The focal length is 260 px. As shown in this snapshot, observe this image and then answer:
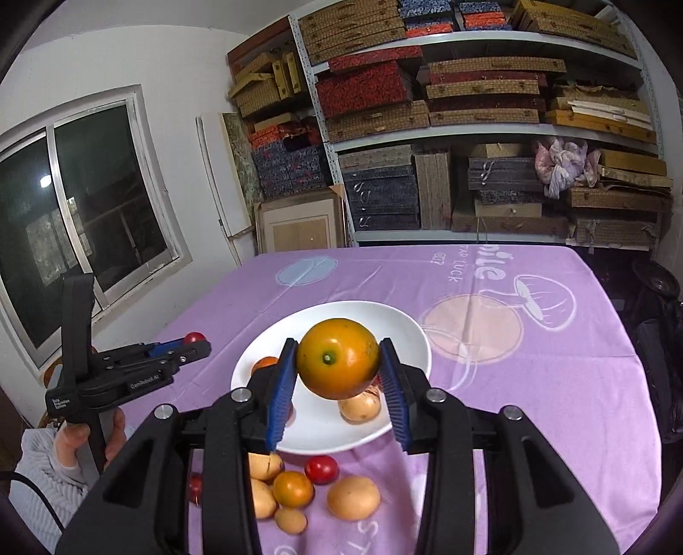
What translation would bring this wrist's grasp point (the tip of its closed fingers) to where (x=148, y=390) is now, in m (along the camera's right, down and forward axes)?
(-0.148, 0.048, 0.022)

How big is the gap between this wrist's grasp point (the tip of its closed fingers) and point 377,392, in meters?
0.16

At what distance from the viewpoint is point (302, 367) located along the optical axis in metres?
0.11

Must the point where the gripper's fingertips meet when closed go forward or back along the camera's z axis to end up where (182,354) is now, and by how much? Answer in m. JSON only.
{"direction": "forward", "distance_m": 0.075}

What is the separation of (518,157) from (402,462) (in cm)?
128.6

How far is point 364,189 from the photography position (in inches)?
53.42

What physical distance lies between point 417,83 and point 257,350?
1.53 meters

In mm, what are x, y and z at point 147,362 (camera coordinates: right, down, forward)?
(-156, 67, 166)

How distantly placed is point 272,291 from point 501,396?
0.52m

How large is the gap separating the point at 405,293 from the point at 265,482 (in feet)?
1.25

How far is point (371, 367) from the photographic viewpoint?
10.7 cm

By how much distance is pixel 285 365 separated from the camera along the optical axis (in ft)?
0.32

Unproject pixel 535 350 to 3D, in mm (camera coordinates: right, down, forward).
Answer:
(268, 93, 271)

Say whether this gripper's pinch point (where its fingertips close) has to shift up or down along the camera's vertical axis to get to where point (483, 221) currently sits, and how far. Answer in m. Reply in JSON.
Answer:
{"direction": "up", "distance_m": 0.322}

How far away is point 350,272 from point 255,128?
58.86 inches

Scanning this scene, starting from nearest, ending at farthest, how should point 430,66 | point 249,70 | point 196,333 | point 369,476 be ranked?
point 369,476 → point 196,333 → point 430,66 → point 249,70

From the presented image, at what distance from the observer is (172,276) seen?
49.61 inches

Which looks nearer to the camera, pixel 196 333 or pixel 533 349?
pixel 196 333

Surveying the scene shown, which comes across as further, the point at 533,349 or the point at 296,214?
the point at 296,214

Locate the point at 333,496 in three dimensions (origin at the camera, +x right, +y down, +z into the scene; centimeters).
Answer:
(-0.4, 19.0, 17.4)

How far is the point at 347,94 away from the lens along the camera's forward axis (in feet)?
3.27

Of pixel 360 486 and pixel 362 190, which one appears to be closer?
pixel 360 486

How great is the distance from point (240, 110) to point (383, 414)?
1.94 m

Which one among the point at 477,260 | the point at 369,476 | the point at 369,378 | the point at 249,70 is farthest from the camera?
the point at 249,70

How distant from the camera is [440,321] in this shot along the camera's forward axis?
0.38 m

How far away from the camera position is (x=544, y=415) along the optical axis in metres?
0.19

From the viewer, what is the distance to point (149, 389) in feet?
0.50
